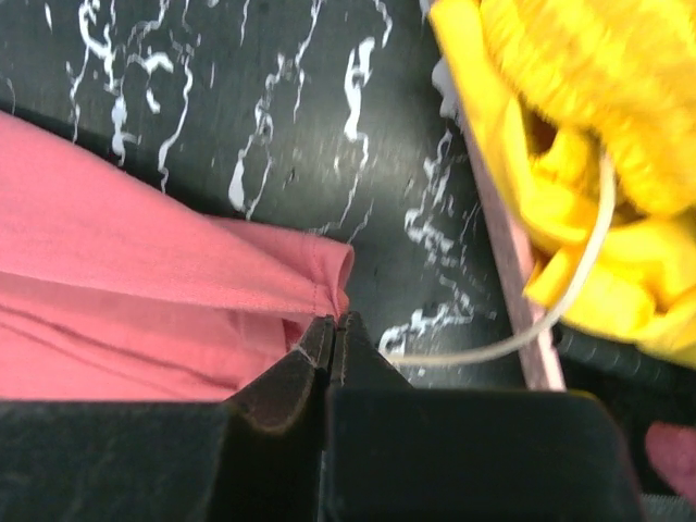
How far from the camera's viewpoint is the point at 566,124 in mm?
148

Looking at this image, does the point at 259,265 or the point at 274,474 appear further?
the point at 259,265

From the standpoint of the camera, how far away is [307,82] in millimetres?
254

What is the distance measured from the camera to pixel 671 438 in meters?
0.15

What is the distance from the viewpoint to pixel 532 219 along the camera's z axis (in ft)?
0.51

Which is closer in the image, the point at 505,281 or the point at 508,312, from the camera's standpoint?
the point at 505,281

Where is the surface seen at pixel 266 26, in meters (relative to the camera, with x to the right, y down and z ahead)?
(-0.043, -0.124, 0.251)

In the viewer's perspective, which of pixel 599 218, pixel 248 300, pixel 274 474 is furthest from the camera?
pixel 248 300

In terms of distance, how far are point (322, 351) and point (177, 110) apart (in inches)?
8.02

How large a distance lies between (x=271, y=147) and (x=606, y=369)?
7.65 inches

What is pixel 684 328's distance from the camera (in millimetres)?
161

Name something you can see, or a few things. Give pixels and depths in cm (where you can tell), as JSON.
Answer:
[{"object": "yellow cloth", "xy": [661, 109], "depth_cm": 12.5}, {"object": "cream cord", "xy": [576, 284]}]

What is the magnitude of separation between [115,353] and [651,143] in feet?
0.92

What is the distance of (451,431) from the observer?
32 millimetres

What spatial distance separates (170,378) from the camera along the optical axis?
0.28m

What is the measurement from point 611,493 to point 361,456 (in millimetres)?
16

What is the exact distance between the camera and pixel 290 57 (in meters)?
0.25

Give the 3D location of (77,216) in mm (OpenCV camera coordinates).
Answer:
(-141, -23, 250)
